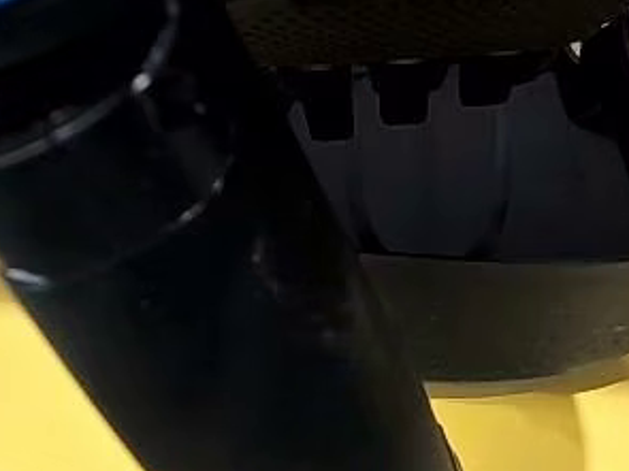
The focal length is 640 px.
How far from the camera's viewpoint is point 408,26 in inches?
2.90

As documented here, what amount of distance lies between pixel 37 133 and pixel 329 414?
40mm

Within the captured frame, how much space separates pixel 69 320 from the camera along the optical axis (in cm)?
6.1

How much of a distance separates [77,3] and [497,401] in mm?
124

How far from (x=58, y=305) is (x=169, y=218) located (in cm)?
1.4

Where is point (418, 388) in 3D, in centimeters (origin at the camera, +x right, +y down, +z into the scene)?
(1.4, 2.0, 8.1)

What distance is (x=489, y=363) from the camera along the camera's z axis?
14.4cm

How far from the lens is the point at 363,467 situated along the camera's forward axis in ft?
0.241

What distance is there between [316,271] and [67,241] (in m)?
0.023

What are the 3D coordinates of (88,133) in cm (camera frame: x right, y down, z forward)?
(-1.8, -0.8, 5.4)

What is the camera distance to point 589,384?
150 millimetres

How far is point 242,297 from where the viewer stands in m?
0.061

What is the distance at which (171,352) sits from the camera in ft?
0.205

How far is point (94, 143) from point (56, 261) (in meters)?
0.011

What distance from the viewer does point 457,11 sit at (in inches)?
2.81

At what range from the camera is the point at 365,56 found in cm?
8.0

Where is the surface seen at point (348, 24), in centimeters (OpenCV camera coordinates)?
(0.4, -2.3, 7.2)
